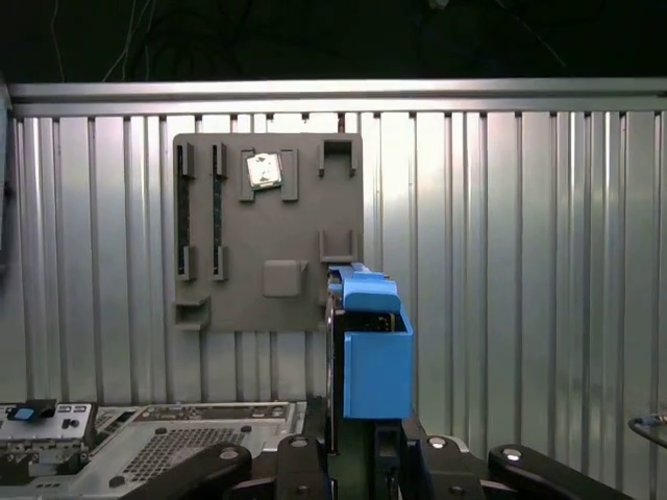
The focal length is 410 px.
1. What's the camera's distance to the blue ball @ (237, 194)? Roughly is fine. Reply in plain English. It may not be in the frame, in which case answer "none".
none
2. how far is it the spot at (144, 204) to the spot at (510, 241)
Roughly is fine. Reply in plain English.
The spot at (510, 241) lies at a distance from the spot at (144, 204) of about 41 cm.
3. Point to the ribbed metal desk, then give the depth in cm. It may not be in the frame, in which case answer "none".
(521, 260), 46 cm
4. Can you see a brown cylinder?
No.
